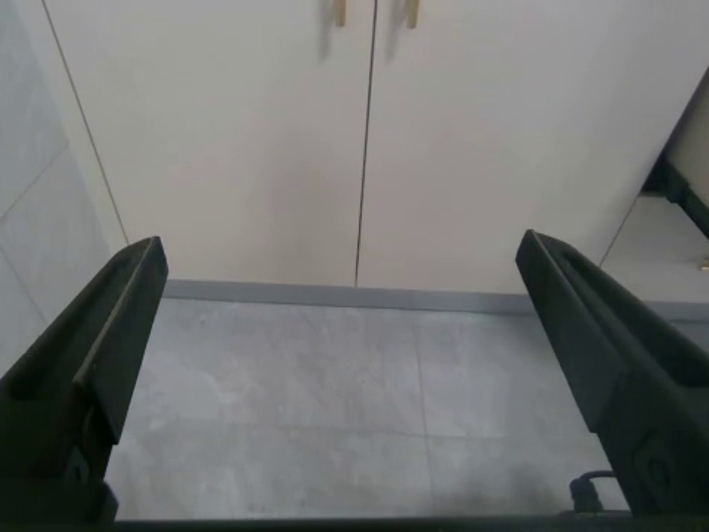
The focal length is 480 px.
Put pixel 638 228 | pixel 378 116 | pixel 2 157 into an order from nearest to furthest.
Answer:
pixel 2 157 → pixel 378 116 → pixel 638 228

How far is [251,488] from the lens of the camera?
69.5 centimetres

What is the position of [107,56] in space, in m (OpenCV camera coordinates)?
(-0.316, -0.266, 0.581)

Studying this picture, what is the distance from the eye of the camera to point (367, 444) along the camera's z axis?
771 millimetres

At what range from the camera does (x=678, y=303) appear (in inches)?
37.41

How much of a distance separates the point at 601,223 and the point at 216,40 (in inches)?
24.95

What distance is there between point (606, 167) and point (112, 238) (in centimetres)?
78.1

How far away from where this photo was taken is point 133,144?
0.67 meters

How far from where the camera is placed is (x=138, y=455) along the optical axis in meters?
0.70

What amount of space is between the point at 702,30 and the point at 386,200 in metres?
0.43

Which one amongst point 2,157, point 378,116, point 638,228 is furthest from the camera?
point 638,228

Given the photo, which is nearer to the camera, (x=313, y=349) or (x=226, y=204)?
(x=226, y=204)

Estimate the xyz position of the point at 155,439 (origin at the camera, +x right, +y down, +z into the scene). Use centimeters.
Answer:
(-31.8, 27.7, 72.9)

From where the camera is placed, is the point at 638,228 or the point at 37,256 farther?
the point at 638,228

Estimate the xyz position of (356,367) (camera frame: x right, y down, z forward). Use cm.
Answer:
(-0.1, 18.6, 88.4)

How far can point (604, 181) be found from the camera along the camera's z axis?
2.417 feet

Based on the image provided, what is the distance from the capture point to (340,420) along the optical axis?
0.80 meters

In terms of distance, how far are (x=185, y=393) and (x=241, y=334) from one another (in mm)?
162

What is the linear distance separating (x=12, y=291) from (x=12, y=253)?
4.7cm

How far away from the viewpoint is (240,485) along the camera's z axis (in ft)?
2.29

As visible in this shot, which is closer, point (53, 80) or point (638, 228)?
point (53, 80)

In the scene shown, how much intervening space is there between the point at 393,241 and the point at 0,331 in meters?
0.57

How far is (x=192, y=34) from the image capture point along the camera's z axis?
22.40 inches
